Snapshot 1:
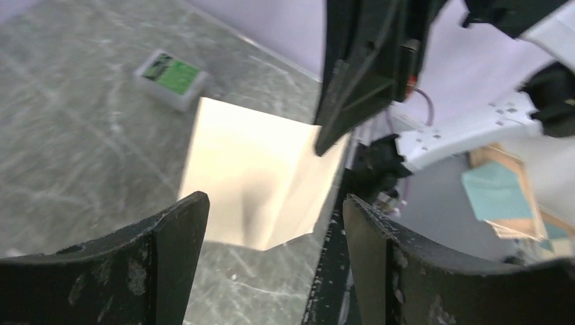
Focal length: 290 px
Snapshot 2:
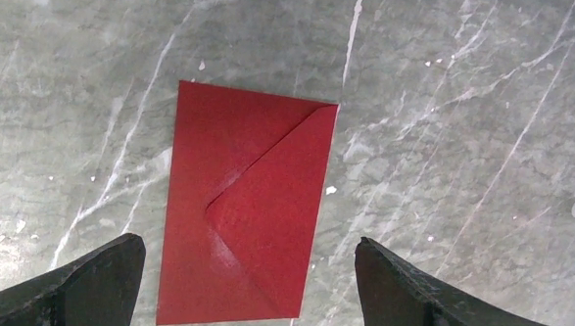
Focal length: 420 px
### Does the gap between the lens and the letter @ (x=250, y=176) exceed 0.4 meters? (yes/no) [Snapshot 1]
No.

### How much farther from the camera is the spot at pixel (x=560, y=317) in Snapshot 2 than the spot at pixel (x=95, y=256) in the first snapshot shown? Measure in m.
0.393 meters.

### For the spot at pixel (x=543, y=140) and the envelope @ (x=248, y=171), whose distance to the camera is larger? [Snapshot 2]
The spot at pixel (x=543, y=140).

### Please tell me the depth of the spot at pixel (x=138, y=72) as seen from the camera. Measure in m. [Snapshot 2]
0.251 meters.

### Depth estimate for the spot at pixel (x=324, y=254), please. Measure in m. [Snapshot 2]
0.326 meters.

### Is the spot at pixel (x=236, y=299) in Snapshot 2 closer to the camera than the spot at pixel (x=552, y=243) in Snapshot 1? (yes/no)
Yes.

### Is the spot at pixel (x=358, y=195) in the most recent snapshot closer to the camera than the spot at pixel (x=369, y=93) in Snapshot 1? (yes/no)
No.

